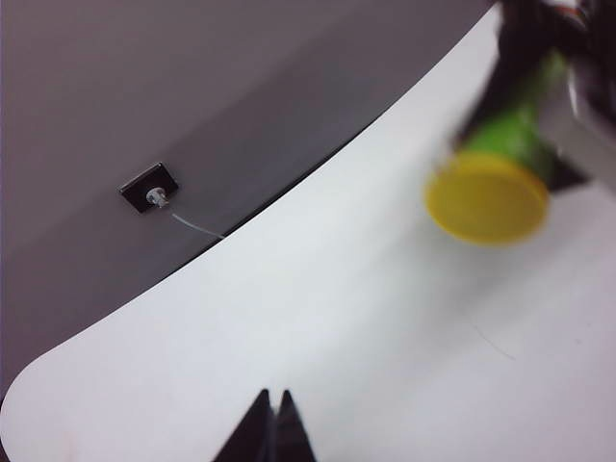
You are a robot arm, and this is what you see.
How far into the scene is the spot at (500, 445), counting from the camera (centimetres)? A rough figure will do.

About 32 cm from the camera.

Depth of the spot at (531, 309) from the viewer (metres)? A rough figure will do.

0.35 m, roughly.

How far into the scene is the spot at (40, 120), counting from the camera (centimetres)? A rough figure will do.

Depth: 59 cm.

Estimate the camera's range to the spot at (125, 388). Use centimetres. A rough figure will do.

The depth is 36 cm.

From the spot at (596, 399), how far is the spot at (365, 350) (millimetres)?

Estimated: 171 mm.

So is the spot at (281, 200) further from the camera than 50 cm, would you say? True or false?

False

